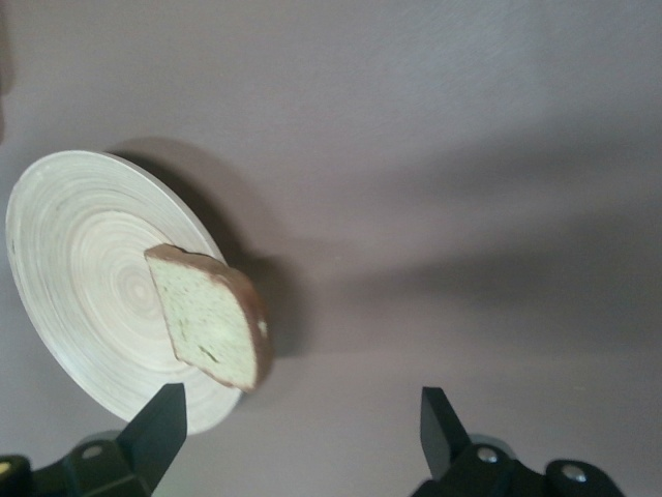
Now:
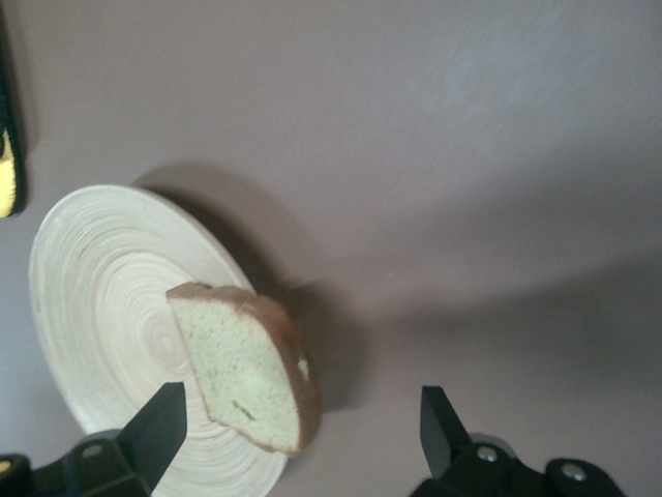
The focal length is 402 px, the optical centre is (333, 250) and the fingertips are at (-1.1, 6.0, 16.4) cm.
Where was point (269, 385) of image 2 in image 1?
[234, 338]
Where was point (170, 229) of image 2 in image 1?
[151, 198]
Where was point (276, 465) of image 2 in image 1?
[232, 397]
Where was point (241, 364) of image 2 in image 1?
[211, 320]
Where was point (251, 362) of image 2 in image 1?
[220, 319]
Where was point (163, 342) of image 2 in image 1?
[136, 290]
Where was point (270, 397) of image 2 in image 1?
[234, 347]
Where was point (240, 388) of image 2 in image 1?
[208, 338]
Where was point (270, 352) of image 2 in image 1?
[237, 314]
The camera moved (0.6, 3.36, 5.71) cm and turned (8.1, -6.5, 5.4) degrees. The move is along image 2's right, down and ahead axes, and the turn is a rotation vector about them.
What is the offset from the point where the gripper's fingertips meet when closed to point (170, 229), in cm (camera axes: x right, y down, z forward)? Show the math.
Match in image 1: (151, 198)
Lens distortion: small
With the camera's turn undone = (151, 198) rotated by (-8.1, 6.5, -5.4) degrees = (203, 270)
Disparity in y = 270 − 229 = 41 px
Pixels from centre = 270 − 250 = 20 px
Depth = (focal length × move down − pixels from centre × move ahead) ÷ disparity = (402 × 3.36 − 20 × 5.71) ÷ 41 = (1350.72 − 114.2) ÷ 41 = 1236.52 ÷ 41 = 30.2 cm
Right of the camera ≈ -12.4 cm
Down from the camera ≈ -1.6 cm
From the fingertips = (right, down, depth) − fingertips = (-12.4, -1.6, 30.2) − (-1.1, 6.0, 16.4) = (-11.3, -7.6, 13.8) cm
Between the fingers? no
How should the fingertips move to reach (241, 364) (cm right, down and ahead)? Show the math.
Match in image 1: (211, 320)
Lens distortion: small
With the camera's turn undone = (211, 320) rotated by (-8.1, 6.5, -5.4) degrees = (266, 387)
Disparity in x = 266 − 241 = 25 px
Pixels from centre = 266 − 333 = -67 px
Depth = (focal length × move right − pixels from centre × move ahead) ÷ disparity = (402 × 0.6 − (-67) × 5.71) ÷ 25 = (241.2 − (-382.57)) ÷ 25 = 623.77 ÷ 25 = 25.0 cm
Right of the camera = (x − centre x) × depth ÷ focal length = (241 − 333) × 25.0 ÷ 402 = -5.7 cm
Down from the camera = (y − centre y) × depth ÷ focal length = (364 − 250) × 25.0 ÷ 402 = 7.1 cm
From the fingertips = (right, down, depth) − fingertips = (-5.7, 7.1, 25.0) − (-1.1, 6.0, 16.4) = (-4.6, 1.1, 8.6) cm
Between the fingers? no
